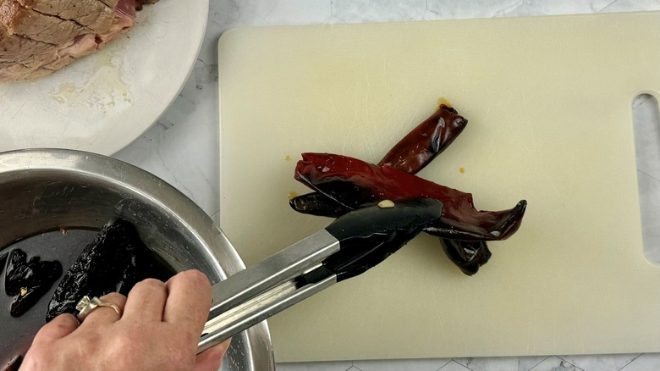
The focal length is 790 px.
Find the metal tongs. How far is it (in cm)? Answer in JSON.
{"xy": [314, 264], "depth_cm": 44.4}
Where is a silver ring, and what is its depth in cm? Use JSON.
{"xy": [93, 305], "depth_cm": 36.9}
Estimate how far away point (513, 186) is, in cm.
63.2
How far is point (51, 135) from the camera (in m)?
0.631
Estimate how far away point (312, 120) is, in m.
0.644
